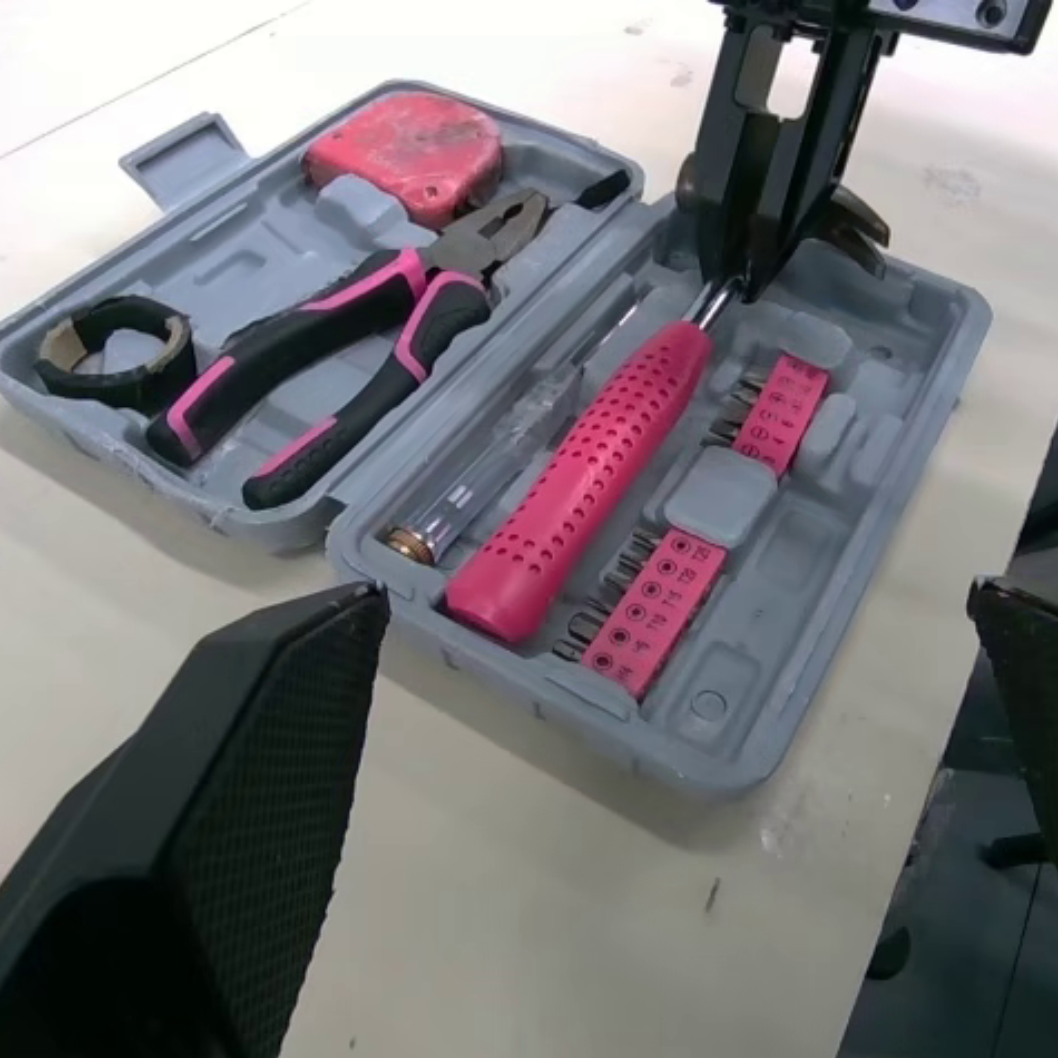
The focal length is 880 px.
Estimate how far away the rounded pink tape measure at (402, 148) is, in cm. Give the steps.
Physical size ~ 5.8 cm
Edges: (341, 125), (493, 183)
Size in pixels = sqrt((493 - 341)**2 + (183 - 125)**2) = 163 px
Distance = focal length * physical size / size in pixels = 880 * 5.8 / 163 = 31.3 cm
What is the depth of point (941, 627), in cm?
23.0
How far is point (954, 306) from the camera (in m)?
0.281
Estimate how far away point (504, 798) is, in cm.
19.5
